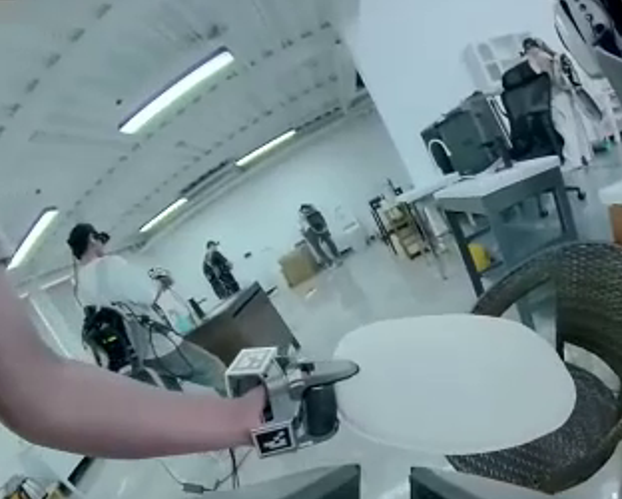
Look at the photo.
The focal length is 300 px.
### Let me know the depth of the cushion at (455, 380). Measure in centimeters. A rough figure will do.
38 cm

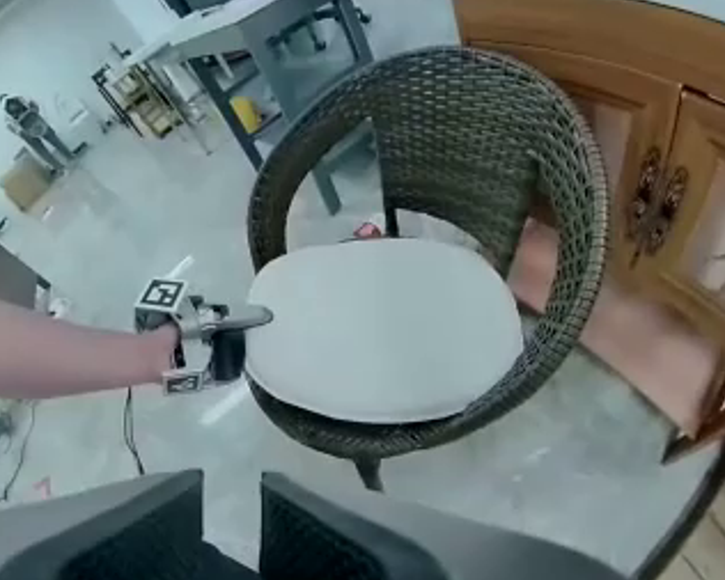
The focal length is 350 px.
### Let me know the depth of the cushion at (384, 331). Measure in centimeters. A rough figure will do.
54 cm

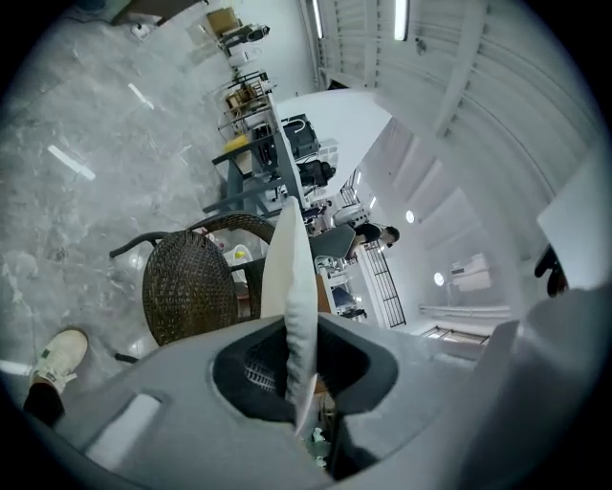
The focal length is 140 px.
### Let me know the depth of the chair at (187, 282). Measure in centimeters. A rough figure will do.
33 cm

